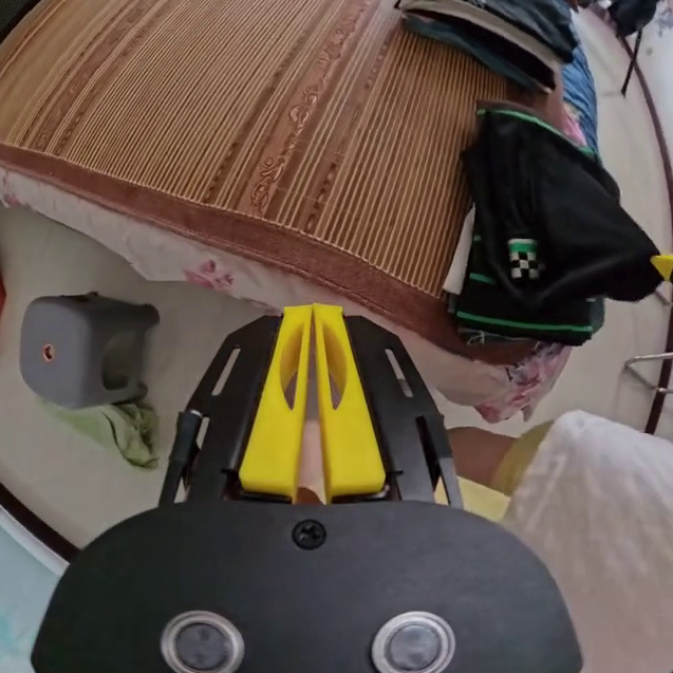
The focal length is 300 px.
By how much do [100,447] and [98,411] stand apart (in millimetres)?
185

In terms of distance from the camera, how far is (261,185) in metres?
0.366

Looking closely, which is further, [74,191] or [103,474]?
[103,474]

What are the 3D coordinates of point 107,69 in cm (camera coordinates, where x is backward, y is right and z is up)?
(-35.7, -50.5, 59.3)

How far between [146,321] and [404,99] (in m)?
0.956

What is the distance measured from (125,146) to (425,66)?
569 millimetres

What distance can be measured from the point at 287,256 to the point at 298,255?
0.045 feet

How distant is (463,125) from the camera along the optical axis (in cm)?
39.4

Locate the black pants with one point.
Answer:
[549,213]

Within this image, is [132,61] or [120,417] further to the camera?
[120,417]

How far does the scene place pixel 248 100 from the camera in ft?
1.256

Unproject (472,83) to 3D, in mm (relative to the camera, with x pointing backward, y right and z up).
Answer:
(-395, 269, 453)

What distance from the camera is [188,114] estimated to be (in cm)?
37.9

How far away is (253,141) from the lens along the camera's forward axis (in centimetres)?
37.2

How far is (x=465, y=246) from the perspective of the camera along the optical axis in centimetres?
36.7

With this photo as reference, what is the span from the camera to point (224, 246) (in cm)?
36.8

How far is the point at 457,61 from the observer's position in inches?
15.41
